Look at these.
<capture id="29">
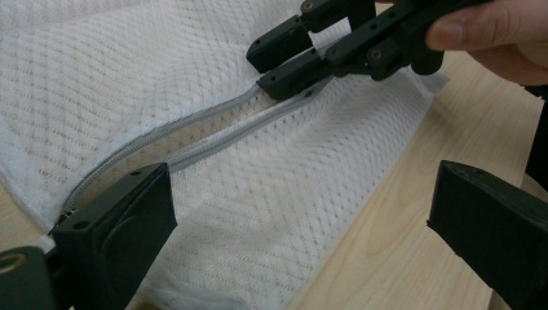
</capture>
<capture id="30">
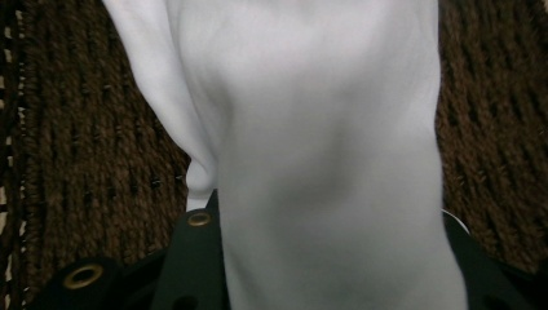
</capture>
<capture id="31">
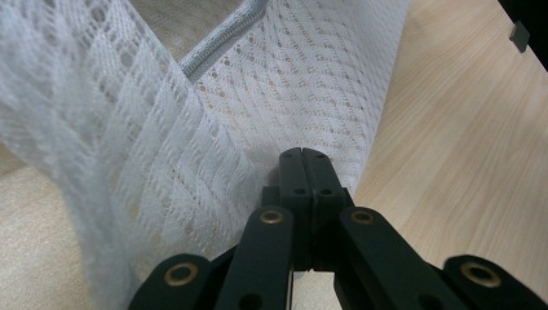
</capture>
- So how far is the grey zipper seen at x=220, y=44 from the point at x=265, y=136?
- approx. 0.046m
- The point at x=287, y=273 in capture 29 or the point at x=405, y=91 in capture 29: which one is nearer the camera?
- the point at x=287, y=273 in capture 29
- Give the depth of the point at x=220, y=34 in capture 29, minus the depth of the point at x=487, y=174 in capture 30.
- 0.076m
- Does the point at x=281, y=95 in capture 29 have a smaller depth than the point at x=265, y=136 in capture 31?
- no
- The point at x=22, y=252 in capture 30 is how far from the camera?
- approx. 0.120m
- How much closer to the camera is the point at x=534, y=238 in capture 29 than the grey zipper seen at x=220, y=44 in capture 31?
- 0.056m
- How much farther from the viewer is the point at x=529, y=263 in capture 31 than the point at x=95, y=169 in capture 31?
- approx. 0.099m
